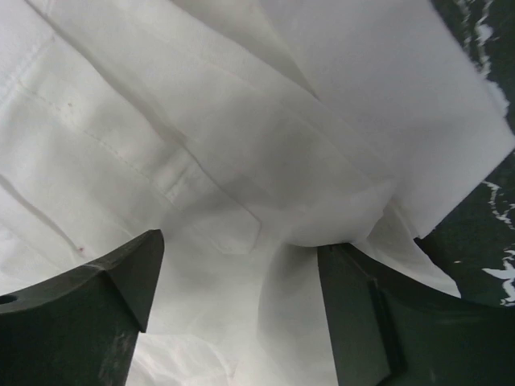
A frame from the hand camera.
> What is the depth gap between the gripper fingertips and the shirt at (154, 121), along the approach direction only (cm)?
The shirt at (154, 121) is 2.9 centimetres ahead.
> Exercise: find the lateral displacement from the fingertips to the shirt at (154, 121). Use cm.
Around 3.2 centimetres to the left.
